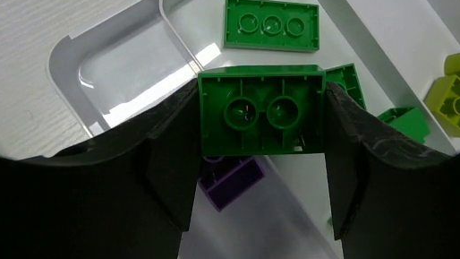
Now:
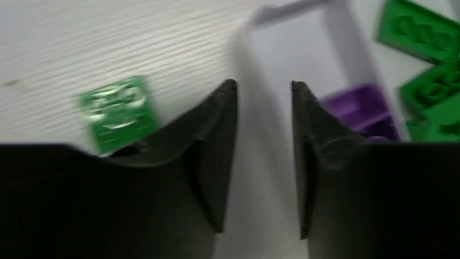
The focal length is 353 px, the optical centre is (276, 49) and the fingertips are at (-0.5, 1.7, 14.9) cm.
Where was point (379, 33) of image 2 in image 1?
[225, 38]
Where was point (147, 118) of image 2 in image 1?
out of view
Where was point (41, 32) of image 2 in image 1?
out of view
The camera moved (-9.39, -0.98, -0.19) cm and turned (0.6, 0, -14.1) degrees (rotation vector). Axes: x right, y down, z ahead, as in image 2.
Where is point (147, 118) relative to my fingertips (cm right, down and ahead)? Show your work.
Match in image 1: out of view, so can't triangulate
Depth by eye ≈ 17.6 cm
Right of the camera = (x − centre x) × depth / focal length = (147 − 276) × 17.6 / 353 = -6.4 cm
Down from the camera = (y − centre y) × depth / focal length = (118 − 49) × 17.6 / 353 = 3.4 cm
From the fingertips = (right, down, depth) − fingertips = (-6.4, 3.4, 17.6) − (-0.5, 1.7, 14.9) = (-5.9, 1.7, 2.7) cm
Between the fingers? no
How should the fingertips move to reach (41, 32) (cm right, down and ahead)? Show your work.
Match in image 1: out of view, so can't triangulate
Depth by eye ≈ 18.3 cm
Right of the camera ≈ -12.4 cm
Down from the camera ≈ -0.9 cm
From the fingertips = (right, down, depth) − fingertips = (-12.4, -0.9, 18.3) − (-0.5, 1.7, 14.9) = (-11.9, -2.6, 3.4) cm
Between the fingers? no
